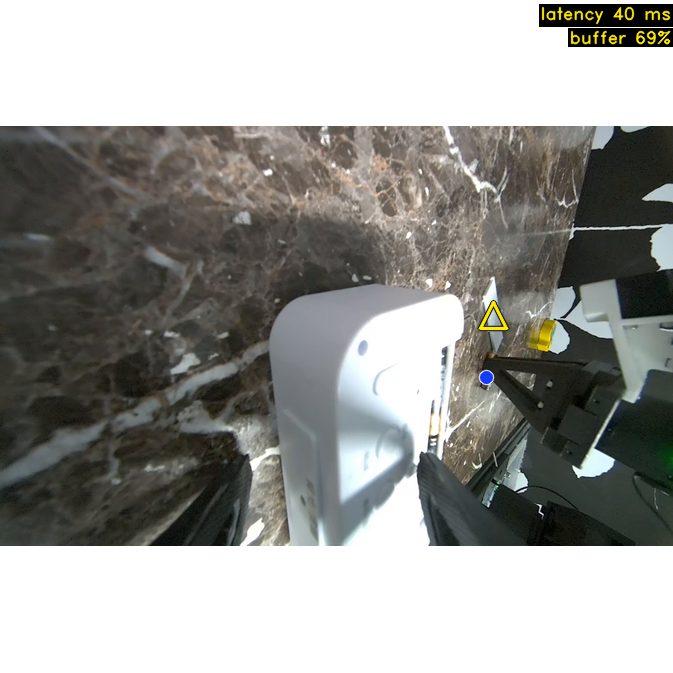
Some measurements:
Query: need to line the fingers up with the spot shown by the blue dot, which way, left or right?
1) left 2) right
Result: 2)
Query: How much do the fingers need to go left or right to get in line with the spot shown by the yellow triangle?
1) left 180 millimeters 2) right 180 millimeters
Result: 2)
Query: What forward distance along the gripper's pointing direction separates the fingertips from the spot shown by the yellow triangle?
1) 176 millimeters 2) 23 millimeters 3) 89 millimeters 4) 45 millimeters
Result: 1)
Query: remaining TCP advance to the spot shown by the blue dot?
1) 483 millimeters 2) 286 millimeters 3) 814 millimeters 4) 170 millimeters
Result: 4)
